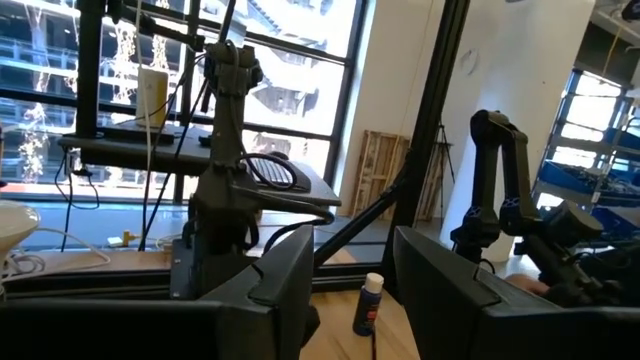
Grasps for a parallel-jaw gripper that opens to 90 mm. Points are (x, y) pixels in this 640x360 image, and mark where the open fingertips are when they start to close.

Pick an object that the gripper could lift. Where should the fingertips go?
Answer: [[358, 284], [382, 305]]

